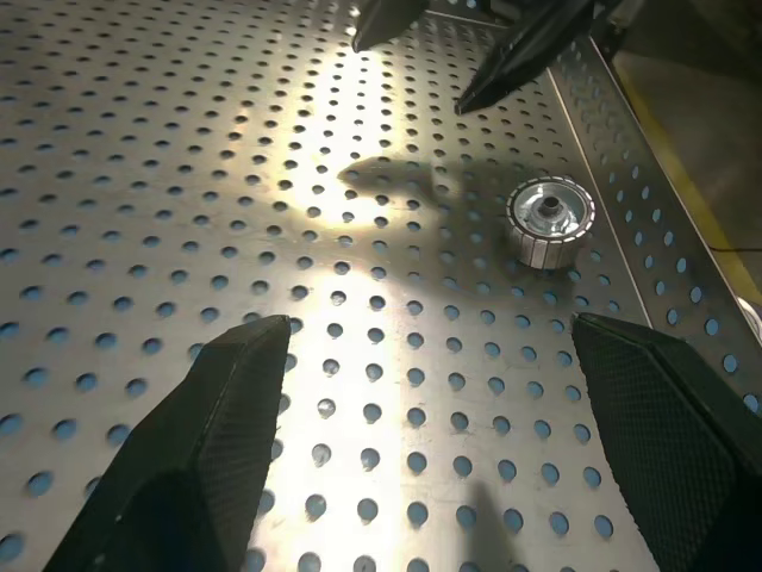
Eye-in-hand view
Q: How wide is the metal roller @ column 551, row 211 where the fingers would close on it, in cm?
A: Around 3.5 cm, I'd say.
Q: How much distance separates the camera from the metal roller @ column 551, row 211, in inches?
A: Depth: 7.7 in.
